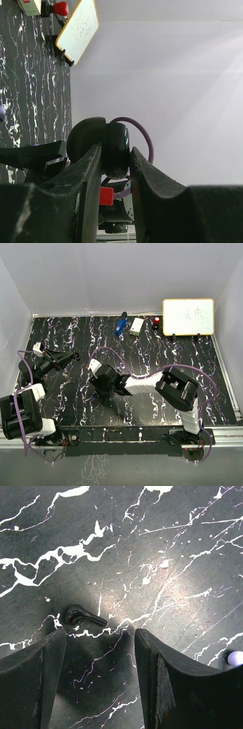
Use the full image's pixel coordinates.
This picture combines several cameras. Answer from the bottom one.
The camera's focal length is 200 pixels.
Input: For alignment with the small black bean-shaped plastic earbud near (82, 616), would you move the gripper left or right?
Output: Going by the photo, left.
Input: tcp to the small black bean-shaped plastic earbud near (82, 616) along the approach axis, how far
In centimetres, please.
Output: About 1.5 cm.
